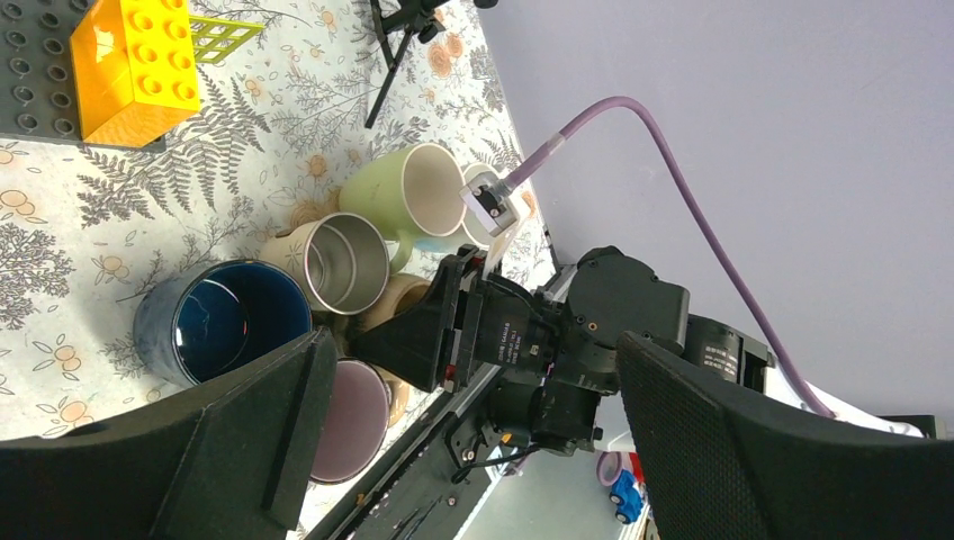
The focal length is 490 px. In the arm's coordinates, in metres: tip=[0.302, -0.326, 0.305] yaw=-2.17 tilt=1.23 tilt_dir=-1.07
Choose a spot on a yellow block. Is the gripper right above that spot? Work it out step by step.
Yellow block: pixel (135, 68)
Where the gripper would land: (140, 336)
Error right in the image ≈ -0.045 m
Error up in the image ≈ 0.134 m
Image right, in the arm's axes = (cos(yaw), sin(yaw)) = (cos(-2.17), sin(-2.17)) = (-0.564, -0.826)
Image up, in the arm's axes = (-sin(yaw), cos(yaw)) = (0.826, -0.564)
Move = error right × image right + error up × image up = -0.045 × (-0.564, -0.826) + 0.134 × (0.826, -0.564) = (0.136, -0.038) m
Goal = tip + move = (0.302, -0.326) + (0.136, -0.038) = (0.438, -0.364) m
Distance to move = √(0.136² + (-0.038)²) = 0.141 m
Lined up (within 0.02 m)? 0.141 ≥ 0.02, so no
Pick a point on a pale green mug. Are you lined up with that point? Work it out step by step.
Pale green mug: pixel (377, 197)
Where the gripper would land: (140, 336)
Error right in the image ≈ 0.141 m
Error up in the image ≈ 0.116 m
Image right, in the arm's axes = (cos(yaw), sin(yaw)) = (cos(-2.17), sin(-2.17)) = (-0.564, -0.826)
Image up, in the arm's axes = (-sin(yaw), cos(yaw)) = (0.826, -0.564)
Move = error right × image right + error up × image up = 0.141 × (-0.564, -0.826) + 0.116 × (0.826, -0.564) = (0.016, -0.182) m
Goal = tip + move = (0.302, -0.326) + (0.016, -0.182) = (0.318, -0.508) m
Distance to move = √(0.016² + (-0.182)²) = 0.183 m
Lined up (within 0.02 m)? 0.183 ≥ 0.02, so no
